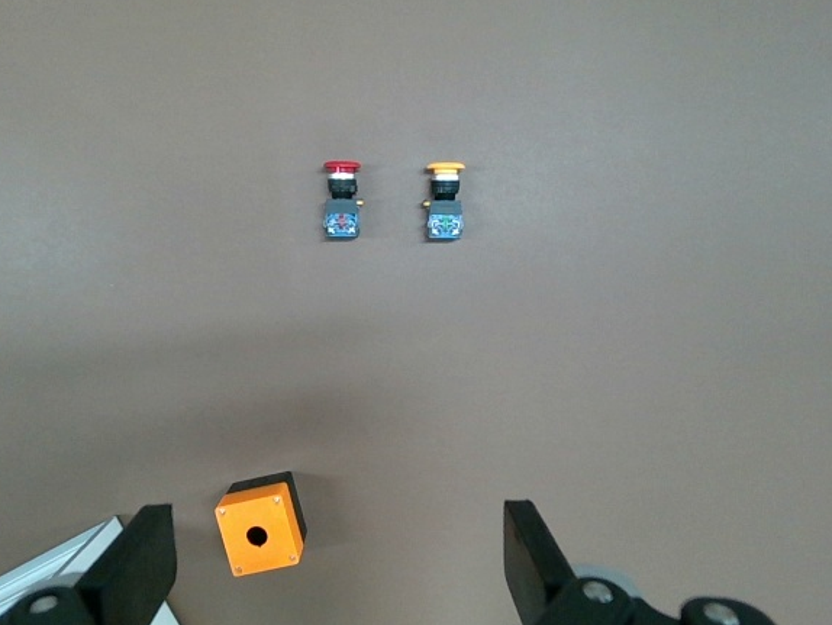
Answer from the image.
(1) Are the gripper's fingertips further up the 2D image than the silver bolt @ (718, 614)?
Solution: yes
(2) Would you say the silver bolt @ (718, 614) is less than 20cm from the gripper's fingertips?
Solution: yes
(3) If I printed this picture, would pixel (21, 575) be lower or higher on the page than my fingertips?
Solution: lower
